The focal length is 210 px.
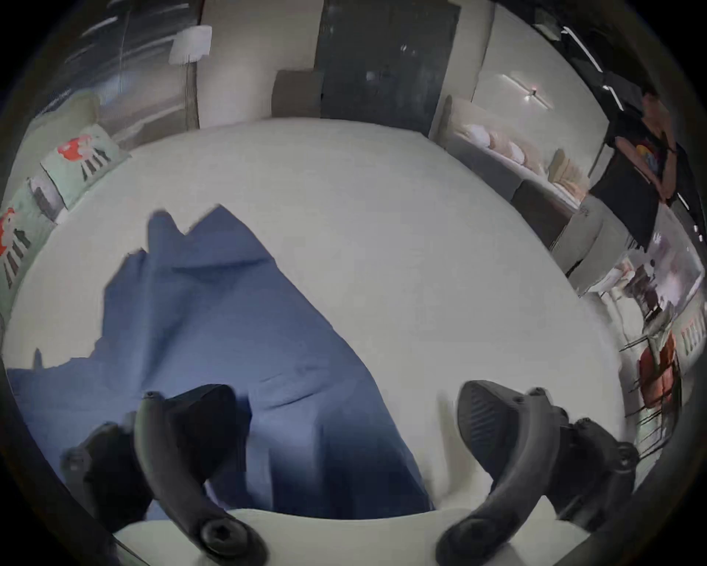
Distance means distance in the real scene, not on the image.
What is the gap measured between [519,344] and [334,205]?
255 millimetres

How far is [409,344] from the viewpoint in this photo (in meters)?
0.14

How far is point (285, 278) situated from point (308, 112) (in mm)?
1581

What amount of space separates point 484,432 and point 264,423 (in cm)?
10.0

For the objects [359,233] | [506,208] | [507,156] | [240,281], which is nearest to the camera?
[240,281]

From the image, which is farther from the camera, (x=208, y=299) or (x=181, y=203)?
(x=181, y=203)

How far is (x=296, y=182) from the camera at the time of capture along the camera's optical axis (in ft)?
0.89

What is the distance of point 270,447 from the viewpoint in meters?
0.08

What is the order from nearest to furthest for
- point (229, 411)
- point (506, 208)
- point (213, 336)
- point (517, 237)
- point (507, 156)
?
point (229, 411) < point (213, 336) < point (517, 237) < point (506, 208) < point (507, 156)

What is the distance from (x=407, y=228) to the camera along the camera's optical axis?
23.5 centimetres

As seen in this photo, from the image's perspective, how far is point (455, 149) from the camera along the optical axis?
178.0cm

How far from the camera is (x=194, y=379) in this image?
9.6cm

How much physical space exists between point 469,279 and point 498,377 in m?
0.10

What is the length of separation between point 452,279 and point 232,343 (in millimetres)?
197

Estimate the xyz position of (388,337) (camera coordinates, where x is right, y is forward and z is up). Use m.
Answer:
(0.025, 0.145, -0.038)

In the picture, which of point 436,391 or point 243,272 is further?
point 243,272

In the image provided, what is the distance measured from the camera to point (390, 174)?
0.34 m

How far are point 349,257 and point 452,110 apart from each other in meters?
2.62

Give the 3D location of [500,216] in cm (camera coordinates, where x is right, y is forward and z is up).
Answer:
(29.0, 33.4, 13.4)

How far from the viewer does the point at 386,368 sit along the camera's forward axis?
13.0 centimetres

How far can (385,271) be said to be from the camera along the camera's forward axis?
0.18 metres

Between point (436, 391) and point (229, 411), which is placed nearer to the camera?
point (229, 411)

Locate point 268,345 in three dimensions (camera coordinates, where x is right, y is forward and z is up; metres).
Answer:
(-0.053, 0.121, -0.038)
